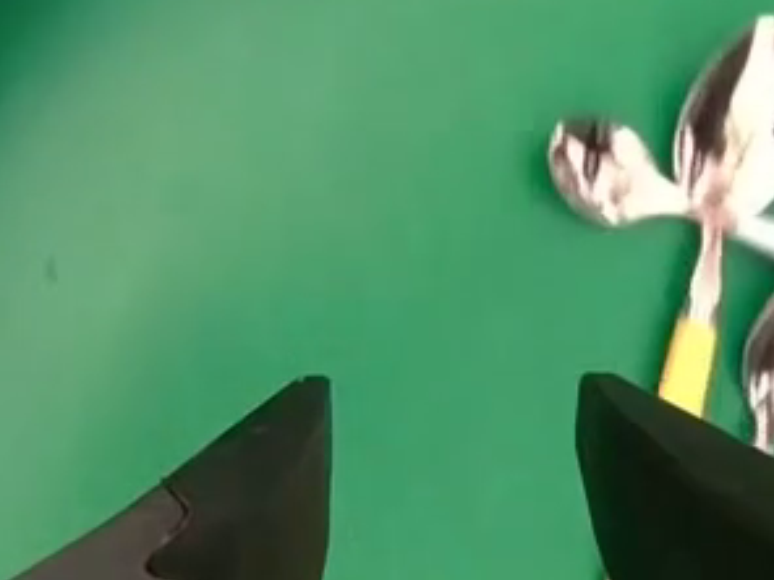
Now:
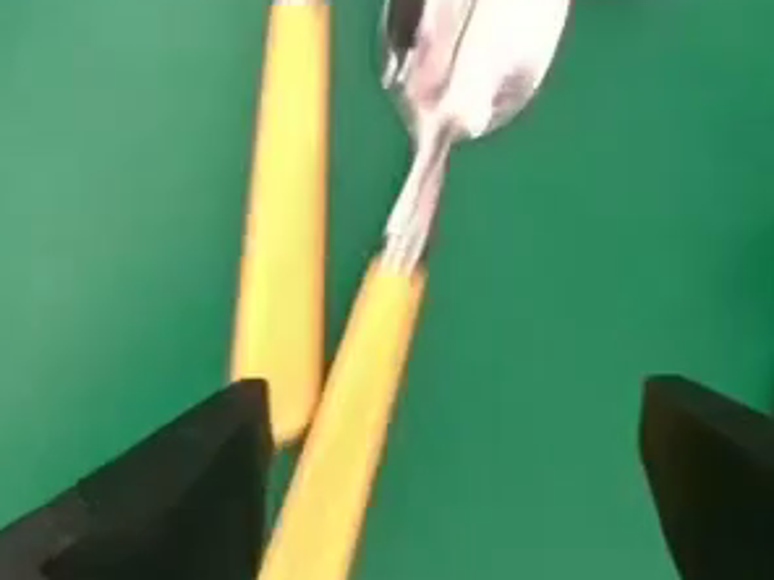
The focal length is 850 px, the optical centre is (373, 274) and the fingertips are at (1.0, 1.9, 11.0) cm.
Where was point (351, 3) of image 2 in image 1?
[729, 327]
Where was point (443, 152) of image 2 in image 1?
out of view
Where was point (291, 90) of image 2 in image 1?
[684, 380]
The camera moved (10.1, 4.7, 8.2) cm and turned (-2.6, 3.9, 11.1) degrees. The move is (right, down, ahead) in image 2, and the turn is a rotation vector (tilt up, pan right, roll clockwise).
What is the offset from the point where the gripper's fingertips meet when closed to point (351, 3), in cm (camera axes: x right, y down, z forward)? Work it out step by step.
Match in image 1: (729, 327)
Lens distortion: small
With the camera's turn undone = (729, 327) rotated by (2.6, -3.9, -11.1) degrees = (663, 226)
Disparity in x = 663 - 351 = 312 px
Pixels from centre = 663 - 373 = 290 px
Depth = (focal length * move right - pixels from centre * move ahead) / disparity = (850 * 10.1 - 290 * 8.2) / 312 = (8585 - 2378) / 312 = 6207 / 312 = 19.9 cm
Right of the camera = (x - centre x) * depth / focal length = (351 - 373) * 19.9 / 850 = -0.5 cm
Down from the camera = (y - centre y) * depth / focal length = (3 - 274) * 19.9 / 850 = -6.3 cm
From the fingertips = (right, down, depth) - fingertips = (-0.5, -6.3, 19.9) - (1.0, 1.9, 11.0) = (-1.5, -8.2, 8.9) cm
Between the fingers? no
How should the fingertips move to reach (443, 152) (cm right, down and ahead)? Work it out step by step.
Match in image 1: out of view, so can't triangulate
Depth by eye ~ 20.0 cm
Right of the camera = (x - centre x) * depth / focal length = (443 - 373) * 20.0 / 850 = 1.6 cm
Down from the camera = (y - centre y) * depth / focal length = (152 - 274) * 20.0 / 850 = -2.9 cm
From the fingertips = (right, down, depth) - fingertips = (1.6, -2.9, 20.0) - (1.0, 1.9, 11.0) = (0.6, -4.8, 9.0) cm
Between the fingers? no
